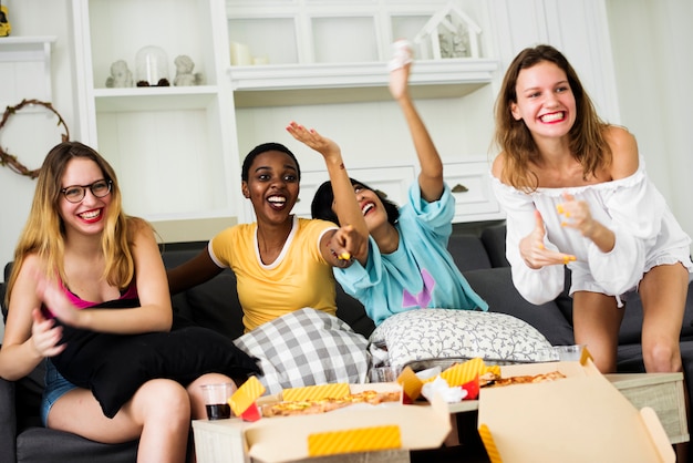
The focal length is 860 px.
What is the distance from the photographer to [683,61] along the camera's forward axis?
160 inches

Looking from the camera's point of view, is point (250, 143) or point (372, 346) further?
point (250, 143)

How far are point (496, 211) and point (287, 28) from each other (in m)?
1.21

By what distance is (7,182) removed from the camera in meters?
3.34

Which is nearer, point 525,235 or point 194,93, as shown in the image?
point 525,235

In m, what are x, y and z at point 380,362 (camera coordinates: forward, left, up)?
(2.10, -0.08, -0.32)

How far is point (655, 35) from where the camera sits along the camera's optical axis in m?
4.21

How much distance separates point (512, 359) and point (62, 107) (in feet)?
7.26

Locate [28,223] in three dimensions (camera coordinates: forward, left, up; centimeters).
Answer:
(210, 78, 2)

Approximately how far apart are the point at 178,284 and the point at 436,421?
138 centimetres

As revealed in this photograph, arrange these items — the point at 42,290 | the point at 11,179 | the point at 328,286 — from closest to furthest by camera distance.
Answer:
the point at 42,290, the point at 328,286, the point at 11,179

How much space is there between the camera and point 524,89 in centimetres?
213

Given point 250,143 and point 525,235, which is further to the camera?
point 250,143

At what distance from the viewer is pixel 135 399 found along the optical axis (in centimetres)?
182

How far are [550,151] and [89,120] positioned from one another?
6.00 feet

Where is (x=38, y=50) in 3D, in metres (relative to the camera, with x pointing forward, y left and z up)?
(3.38, 1.21, 0.71)

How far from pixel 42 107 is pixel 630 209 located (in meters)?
2.36

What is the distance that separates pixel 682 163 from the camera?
4.08m

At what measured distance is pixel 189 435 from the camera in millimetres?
1914

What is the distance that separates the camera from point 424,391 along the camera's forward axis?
151 cm

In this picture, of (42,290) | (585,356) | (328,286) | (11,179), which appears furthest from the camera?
(11,179)

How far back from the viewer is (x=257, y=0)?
370 centimetres

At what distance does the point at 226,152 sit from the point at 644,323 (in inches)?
71.3
